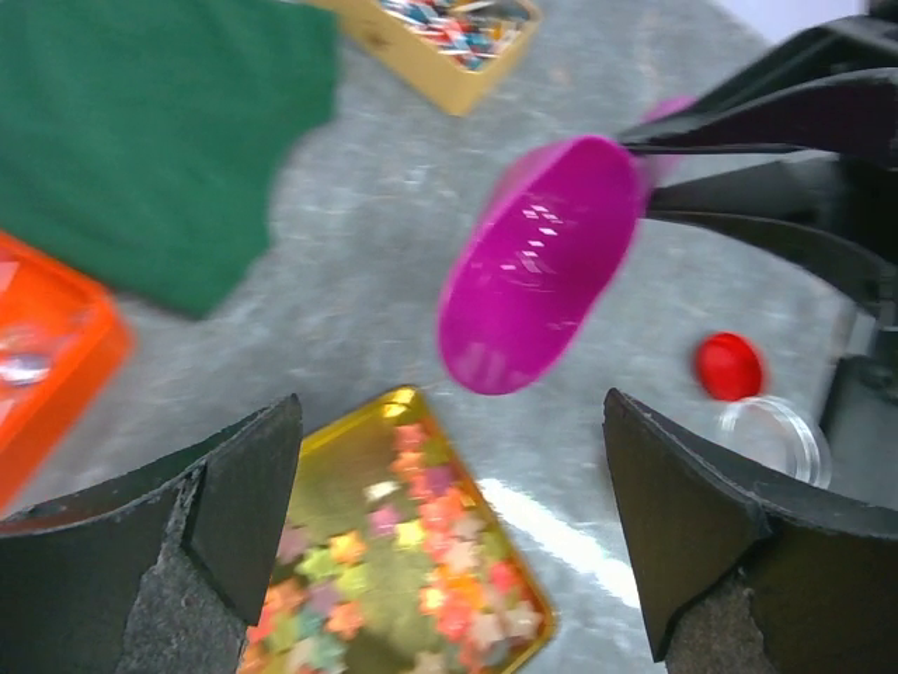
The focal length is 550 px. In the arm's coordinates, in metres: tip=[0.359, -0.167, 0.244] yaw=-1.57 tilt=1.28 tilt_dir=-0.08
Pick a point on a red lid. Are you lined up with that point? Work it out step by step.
Red lid: pixel (727, 361)
Where the gripper would land if it went straight down: (374, 498)
Gap right in the image ≈ 0.296 m
Gap up in the image ≈ 0.120 m
Image right, in the arm's axes = (cos(yaw), sin(yaw)) = (cos(-1.57), sin(-1.57)) = (0.001, -1.000)
Image up, in the arm's axes = (-sin(yaw), cos(yaw)) = (1.000, 0.001)
Move = gap right * image right + gap up * image up = 0.296 * (0.001, -1.000) + 0.120 * (1.000, 0.001) = (0.120, -0.296) m
Goal = tip + move = (0.359, -0.167) + (0.120, -0.296) = (0.479, -0.463) m
Distance to move = sqrt(0.120^2 + (-0.296)^2) = 0.319 m
Lined up (within 0.02 m)? 0.319 >= 0.02, so no
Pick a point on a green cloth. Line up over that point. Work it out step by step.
Green cloth: pixel (155, 115)
Where the gripper would land if it went straight down: (374, 498)
Gap right in the image ≈ -0.171 m
Gap up in the image ≈ 0.256 m
Image right, in the arm's axes = (cos(yaw), sin(yaw)) = (cos(-1.57), sin(-1.57)) = (0.001, -1.000)
Image up, in the arm's axes = (-sin(yaw), cos(yaw)) = (1.000, 0.001)
Move = gap right * image right + gap up * image up = -0.171 * (0.001, -1.000) + 0.256 * (1.000, 0.001) = (0.256, 0.171) m
Goal = tip + move = (0.359, -0.167) + (0.256, 0.171) = (0.615, 0.004) m
Distance to move = sqrt(0.256^2 + 0.171^2) = 0.308 m
Lined up to begin with (within 0.02 m)? 0.308 >= 0.02, so no
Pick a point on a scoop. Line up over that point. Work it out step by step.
Scoop: pixel (547, 246)
Where the gripper would land if it went straight down: (374, 498)
Gap right in the image ≈ 0.046 m
Gap up in the image ≈ 0.077 m
Image right, in the arm's axes = (cos(yaw), sin(yaw)) = (cos(-1.57), sin(-1.57)) = (0.001, -1.000)
Image up, in the arm's axes = (-sin(yaw), cos(yaw)) = (1.000, 0.001)
Move = gap right * image right + gap up * image up = 0.046 * (0.001, -1.000) + 0.077 * (1.000, 0.001) = (0.077, -0.046) m
Goal = tip + move = (0.359, -0.167) + (0.077, -0.046) = (0.436, -0.213) m
Distance to move = sqrt(0.077^2 + (-0.046)^2) = 0.090 m
Lined up to begin with (within 0.02 m)? 0.090 >= 0.02, so no
